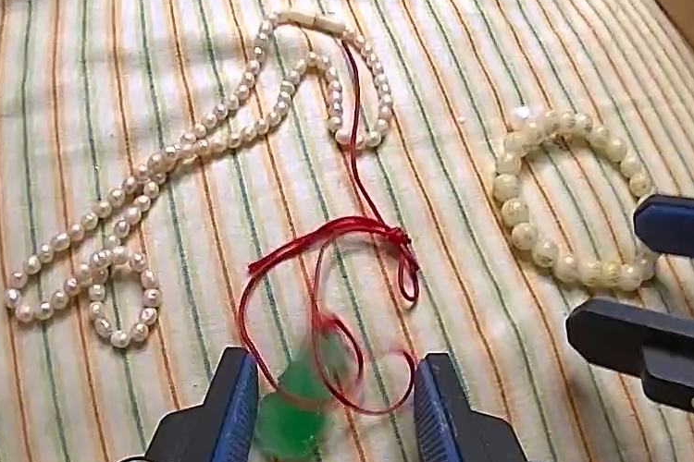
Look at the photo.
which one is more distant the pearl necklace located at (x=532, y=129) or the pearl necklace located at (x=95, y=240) The farther one is the pearl necklace located at (x=532, y=129).
